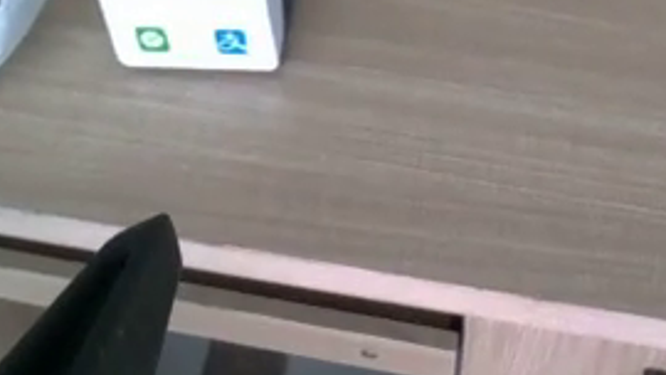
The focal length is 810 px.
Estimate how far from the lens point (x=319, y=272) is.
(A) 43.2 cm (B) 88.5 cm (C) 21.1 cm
(A) 43.2 cm
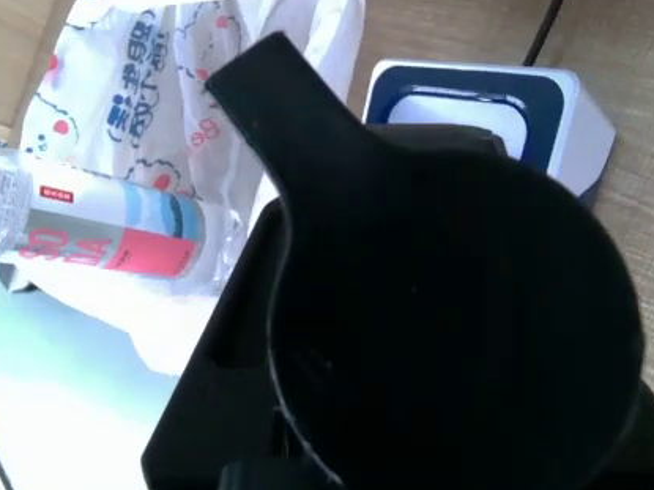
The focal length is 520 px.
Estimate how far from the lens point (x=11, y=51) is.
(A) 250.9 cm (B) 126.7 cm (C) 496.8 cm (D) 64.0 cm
(D) 64.0 cm
